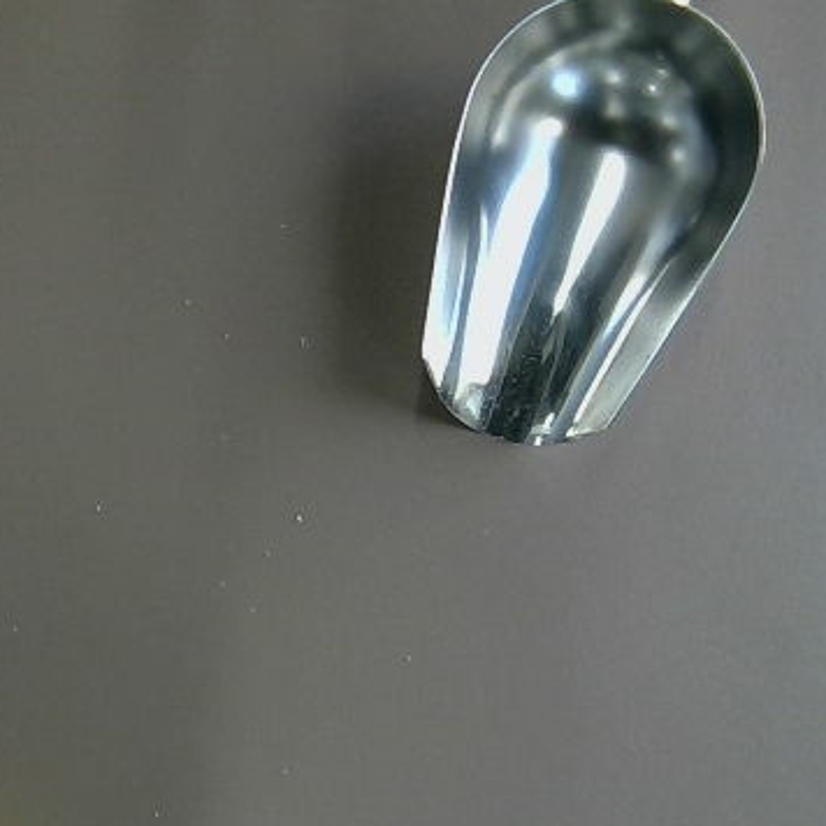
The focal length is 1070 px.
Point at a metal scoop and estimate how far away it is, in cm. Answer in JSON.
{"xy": [611, 135], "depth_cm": 37.0}
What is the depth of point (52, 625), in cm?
37.2
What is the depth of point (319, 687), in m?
0.371
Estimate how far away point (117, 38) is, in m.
0.392
